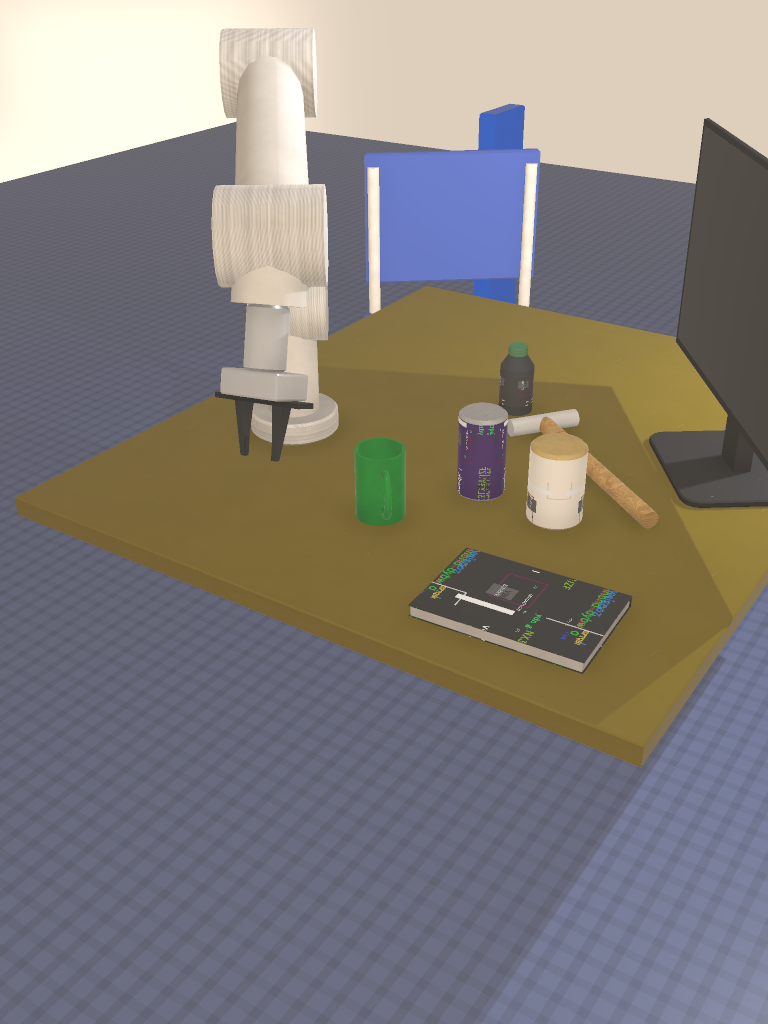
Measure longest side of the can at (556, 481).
0.13 m

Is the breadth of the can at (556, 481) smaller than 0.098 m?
yes

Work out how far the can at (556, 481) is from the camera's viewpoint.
1.44 m

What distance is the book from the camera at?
1.30 m

